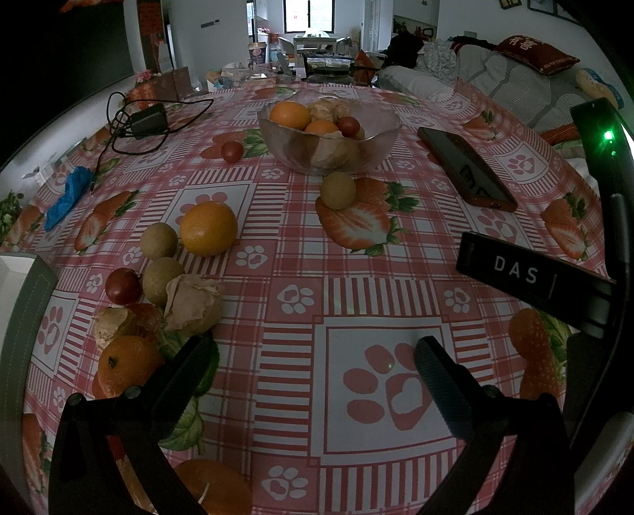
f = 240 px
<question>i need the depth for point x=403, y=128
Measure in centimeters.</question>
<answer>27.5 centimeters</answer>
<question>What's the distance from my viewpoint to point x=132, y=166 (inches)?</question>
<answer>9.0 inches</answer>
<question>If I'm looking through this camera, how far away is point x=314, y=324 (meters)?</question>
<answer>0.117 meters</answer>
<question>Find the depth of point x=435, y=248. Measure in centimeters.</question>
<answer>14.8 centimeters</answer>
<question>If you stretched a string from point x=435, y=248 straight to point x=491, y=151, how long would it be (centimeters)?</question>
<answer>26.5 centimeters</answer>
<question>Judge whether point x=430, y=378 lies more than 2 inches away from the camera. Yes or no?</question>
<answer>yes</answer>
